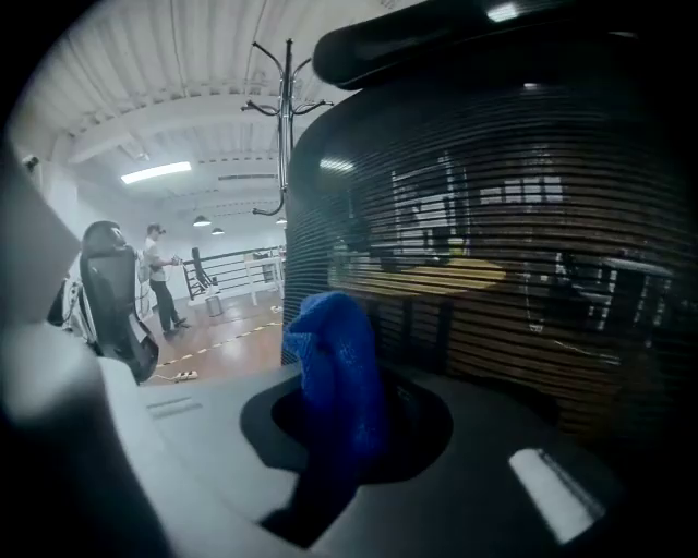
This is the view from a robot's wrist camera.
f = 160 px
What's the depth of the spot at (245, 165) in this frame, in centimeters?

285 cm

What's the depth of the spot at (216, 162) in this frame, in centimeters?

247 cm

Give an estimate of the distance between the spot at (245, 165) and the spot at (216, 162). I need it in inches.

26 in

